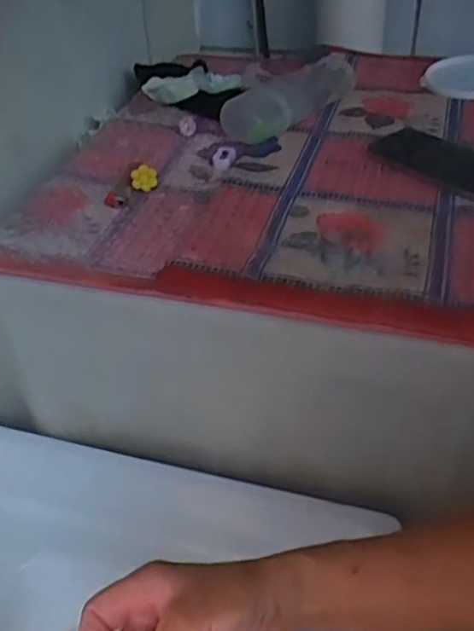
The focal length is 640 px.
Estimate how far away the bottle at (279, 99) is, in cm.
77.8
